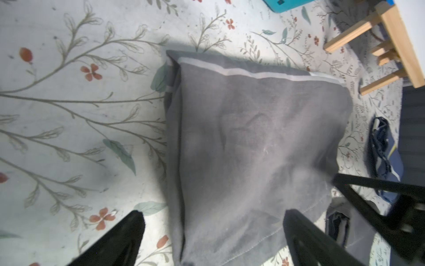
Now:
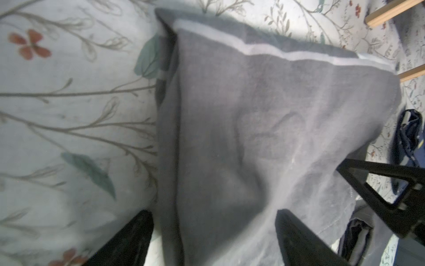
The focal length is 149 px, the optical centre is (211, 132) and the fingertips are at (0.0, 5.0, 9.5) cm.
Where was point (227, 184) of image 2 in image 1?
[214, 162]
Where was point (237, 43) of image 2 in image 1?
[218, 68]
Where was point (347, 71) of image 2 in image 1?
[302, 85]
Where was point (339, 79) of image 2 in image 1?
[297, 91]
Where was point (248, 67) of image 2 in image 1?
[226, 83]
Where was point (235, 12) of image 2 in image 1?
[218, 47]
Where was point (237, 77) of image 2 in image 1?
[218, 89]
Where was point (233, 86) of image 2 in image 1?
[216, 95]
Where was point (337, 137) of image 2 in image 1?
[304, 135]
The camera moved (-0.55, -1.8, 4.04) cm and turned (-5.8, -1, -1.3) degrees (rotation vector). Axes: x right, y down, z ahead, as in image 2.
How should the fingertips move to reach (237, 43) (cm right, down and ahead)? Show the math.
In image 1: (218, 68)
Lens distortion: small, but non-square pixels can throw off triangulation
Depth ≈ 10.3 cm
Right of the camera ≈ 1.8 cm
Down from the camera ≈ -5.8 cm
From the fingertips = (right, down, depth) − fingertips = (1.8, -5.8, 10.3) − (0.0, 5.0, 9.5) = (1.8, -10.8, 0.8) cm
If I closed now, would that point be between the fingertips? no
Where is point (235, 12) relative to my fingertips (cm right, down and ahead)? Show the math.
In image 1: (218, 47)
Lens distortion: small
With the camera's turn undone = (218, 47) rotated by (5.8, 1, 1.3) degrees = (223, 26)
Disparity in y = 26 − 12 = 14 px
Pixels from centre = 26 − 132 = -106 px
Depth = (focal length × move down − pixels from centre × move ahead) / disparity = (149 × (-1.8) − (-106) × 4.04) / 14 = (-268.2 − (-428.24)) / 14 = 160.04 / 14 = 11.4 cm
Right of the camera ≈ 1.8 cm
Down from the camera ≈ -8.6 cm
From the fingertips = (right, down, depth) − fingertips = (1.8, -8.6, 11.4) − (0.0, 5.0, 9.5) = (1.8, -13.6, 1.9) cm
If I closed now, would that point be between the fingertips? no
